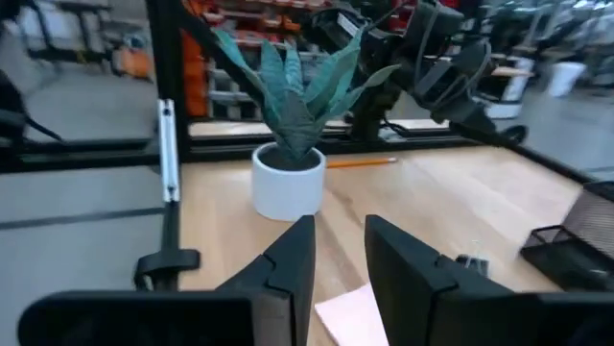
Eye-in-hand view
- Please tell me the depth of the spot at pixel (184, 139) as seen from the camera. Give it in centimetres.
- approximately 49.0cm
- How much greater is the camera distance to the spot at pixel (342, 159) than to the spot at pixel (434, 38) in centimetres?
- approximately 14.6cm
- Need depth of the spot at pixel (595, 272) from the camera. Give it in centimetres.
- approximately 35.4cm
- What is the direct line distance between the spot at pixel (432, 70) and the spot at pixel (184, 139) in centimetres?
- approximately 37.6cm
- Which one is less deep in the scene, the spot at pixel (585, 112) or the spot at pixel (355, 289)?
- the spot at pixel (355, 289)
